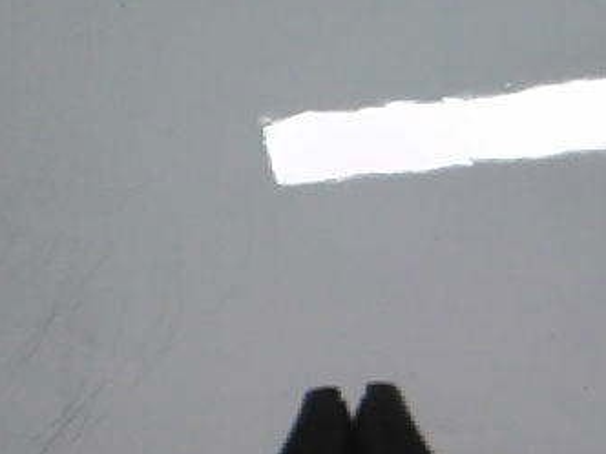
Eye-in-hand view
Estimate, in the real 3D scene, the distance from pixel (429,254) to pixel (397,247). No need to be exact.
1 cm
Depth to pixel (376,115), please. No need to be exact.
32 cm
How far is pixel (219,303) to pixel (504,405)? No need to be exact.
10 cm
Give me the range from the camera to pixel (429,254). No need to be exact.
30 cm
Relative to the camera, is pixel (397,247) nearer than pixel (132,62)? Yes or no?
yes
How far is pixel (504,405) from where the picture was taken? No need to be exact.
27 cm
More than 70 cm between the camera and pixel (119,294)? Yes or no?
no
